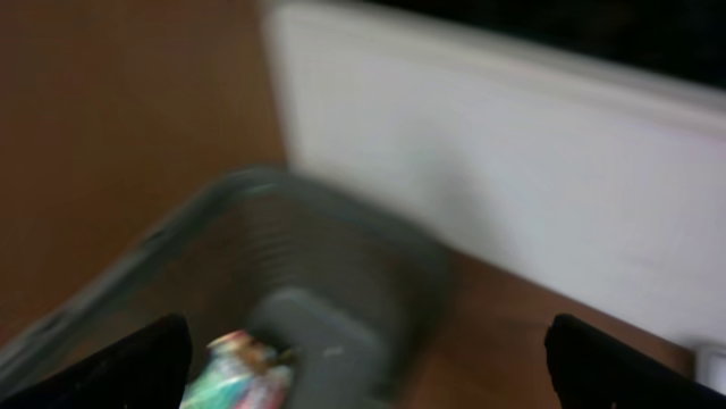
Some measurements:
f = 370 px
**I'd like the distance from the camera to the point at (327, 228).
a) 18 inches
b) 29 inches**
a

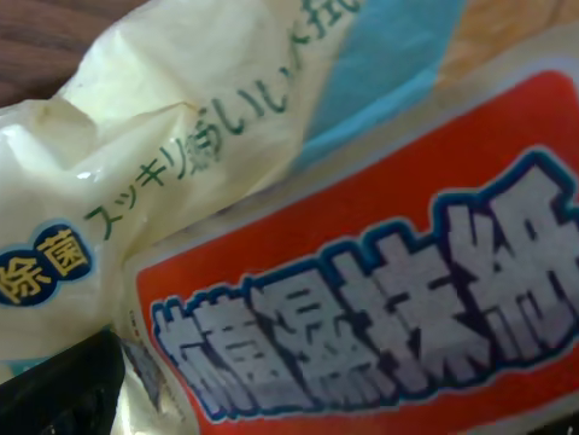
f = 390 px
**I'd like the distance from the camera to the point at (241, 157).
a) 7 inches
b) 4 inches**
b

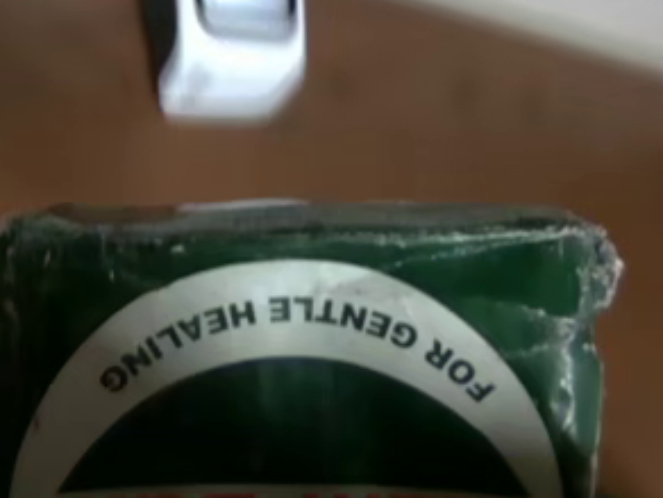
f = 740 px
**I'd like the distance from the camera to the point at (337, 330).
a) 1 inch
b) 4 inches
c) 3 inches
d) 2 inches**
c

